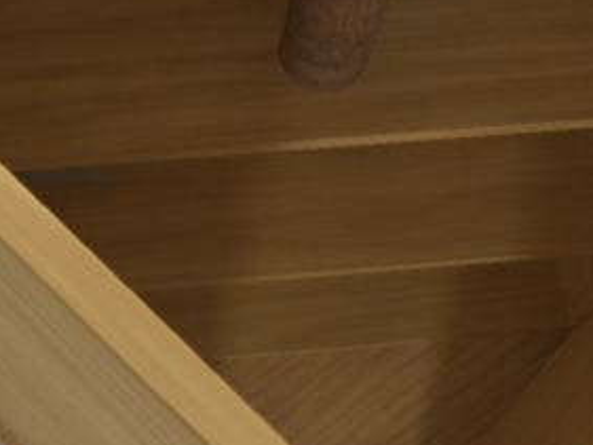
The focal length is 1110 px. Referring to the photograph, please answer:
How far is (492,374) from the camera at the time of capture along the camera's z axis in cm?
87.8

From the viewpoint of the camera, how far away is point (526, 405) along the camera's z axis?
80.4cm

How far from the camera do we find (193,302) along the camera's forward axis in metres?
0.857

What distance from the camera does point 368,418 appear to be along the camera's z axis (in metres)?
0.852

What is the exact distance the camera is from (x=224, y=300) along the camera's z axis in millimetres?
861
